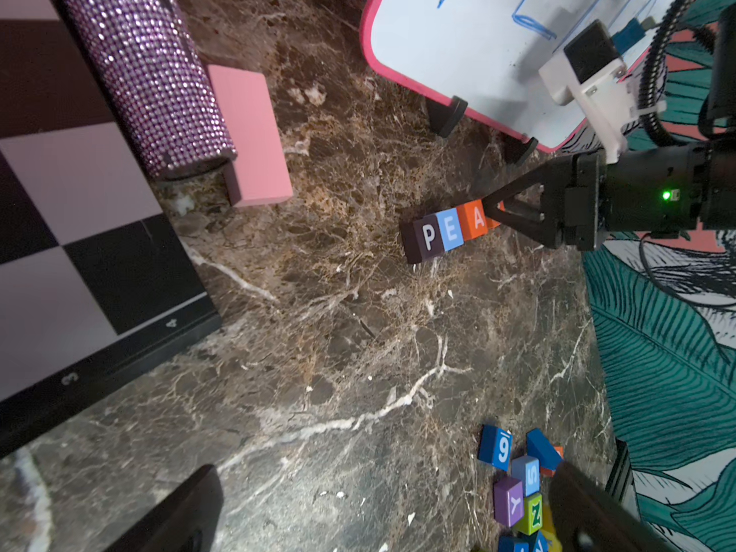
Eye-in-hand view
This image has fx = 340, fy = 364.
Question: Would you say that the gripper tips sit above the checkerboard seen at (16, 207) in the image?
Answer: No.

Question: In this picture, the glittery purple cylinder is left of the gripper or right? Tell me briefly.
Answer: I'm going with left.

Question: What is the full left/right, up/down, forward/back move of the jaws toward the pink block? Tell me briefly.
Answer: It needs 6.5 centimeters left, 7.7 centimeters up and 12.0 centimeters forward.

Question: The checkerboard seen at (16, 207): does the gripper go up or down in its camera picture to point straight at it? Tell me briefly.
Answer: Nudge it up.

